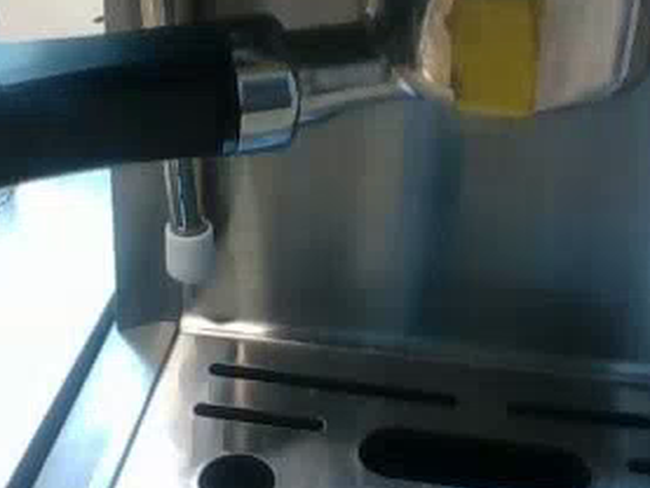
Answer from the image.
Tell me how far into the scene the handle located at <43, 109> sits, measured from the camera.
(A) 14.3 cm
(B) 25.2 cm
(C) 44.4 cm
(B)
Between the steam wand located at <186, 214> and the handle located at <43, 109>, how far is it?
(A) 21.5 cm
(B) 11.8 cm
(B)
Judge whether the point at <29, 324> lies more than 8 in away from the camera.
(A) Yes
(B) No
(A)
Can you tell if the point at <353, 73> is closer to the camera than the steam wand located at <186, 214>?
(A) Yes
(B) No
(A)
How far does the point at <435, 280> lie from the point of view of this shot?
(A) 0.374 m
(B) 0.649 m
(A)
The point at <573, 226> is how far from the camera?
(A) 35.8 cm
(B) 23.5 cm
(A)
